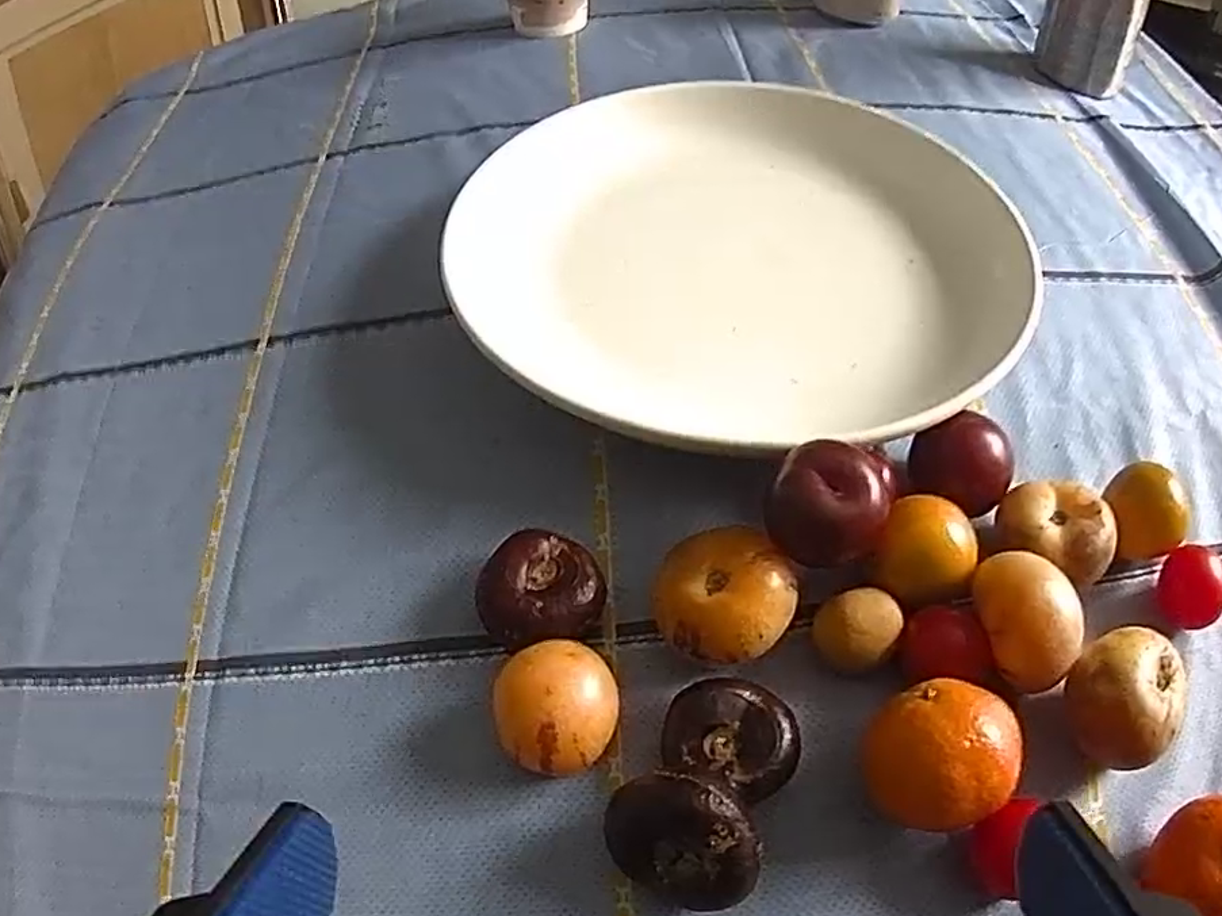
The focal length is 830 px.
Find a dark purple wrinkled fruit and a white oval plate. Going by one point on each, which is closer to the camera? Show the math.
Dark purple wrinkled fruit: pixel (539, 589), depth ~ 26.5 cm
White oval plate: pixel (720, 265), depth ~ 35.3 cm
Comparison: 26.5 < 35.3
Closer: dark purple wrinkled fruit
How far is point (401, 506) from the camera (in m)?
0.304
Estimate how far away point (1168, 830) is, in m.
0.220
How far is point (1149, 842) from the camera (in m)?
0.239
